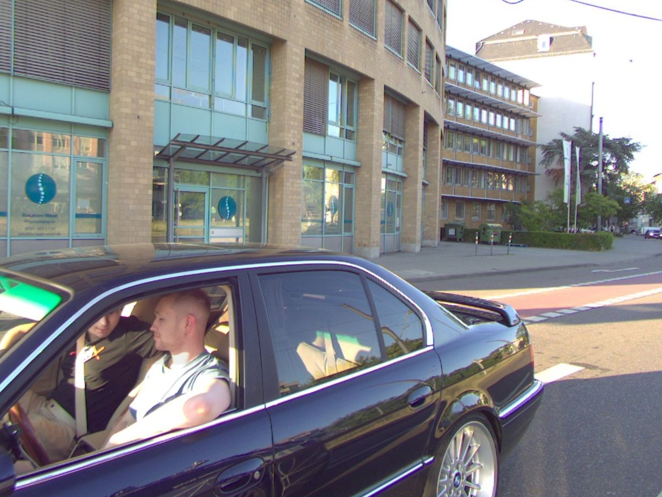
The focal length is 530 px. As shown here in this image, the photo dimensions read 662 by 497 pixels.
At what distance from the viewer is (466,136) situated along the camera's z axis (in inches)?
2022

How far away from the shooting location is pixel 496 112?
182ft

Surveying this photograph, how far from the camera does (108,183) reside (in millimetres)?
12692

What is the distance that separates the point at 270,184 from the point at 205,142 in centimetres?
267

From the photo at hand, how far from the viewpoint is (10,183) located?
442 inches

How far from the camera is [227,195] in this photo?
1563 cm

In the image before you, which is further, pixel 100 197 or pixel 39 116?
pixel 100 197

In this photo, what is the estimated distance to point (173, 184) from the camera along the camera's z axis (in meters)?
14.2

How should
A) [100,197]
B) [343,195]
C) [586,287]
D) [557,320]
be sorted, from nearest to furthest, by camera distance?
[557,320] → [100,197] → [586,287] → [343,195]

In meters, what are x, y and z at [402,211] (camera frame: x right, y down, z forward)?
(3.34, -1.75, 26.11)

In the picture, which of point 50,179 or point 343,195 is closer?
point 50,179

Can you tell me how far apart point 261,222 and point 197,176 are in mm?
2343

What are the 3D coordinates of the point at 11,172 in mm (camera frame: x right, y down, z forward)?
(-7184, -1647, 11182)

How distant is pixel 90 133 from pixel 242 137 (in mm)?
4851

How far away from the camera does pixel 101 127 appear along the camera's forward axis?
41.2 ft

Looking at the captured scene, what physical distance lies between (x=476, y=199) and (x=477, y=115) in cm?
854

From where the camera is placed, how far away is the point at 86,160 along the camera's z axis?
40.5ft

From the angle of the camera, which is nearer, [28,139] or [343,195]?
[28,139]

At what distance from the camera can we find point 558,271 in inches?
801

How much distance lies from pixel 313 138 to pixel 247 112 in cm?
252

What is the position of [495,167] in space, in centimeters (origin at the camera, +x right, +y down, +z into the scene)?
(1622, -786, 5534)

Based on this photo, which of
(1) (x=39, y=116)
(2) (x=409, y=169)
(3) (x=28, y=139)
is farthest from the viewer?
(2) (x=409, y=169)

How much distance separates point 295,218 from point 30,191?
791 cm
